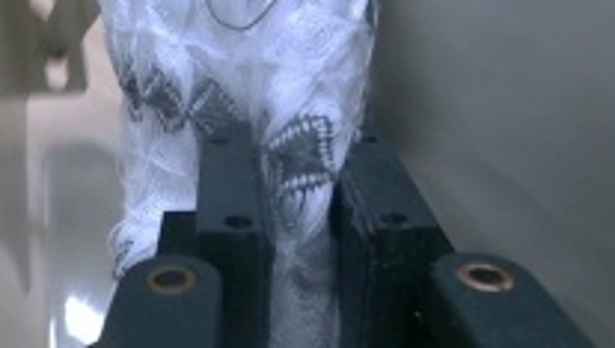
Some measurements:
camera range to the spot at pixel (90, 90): 25.7 centimeters
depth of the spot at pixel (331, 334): 9.4 centimeters
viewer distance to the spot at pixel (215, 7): 9.5 centimeters
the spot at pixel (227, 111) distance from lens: 10.1 centimeters
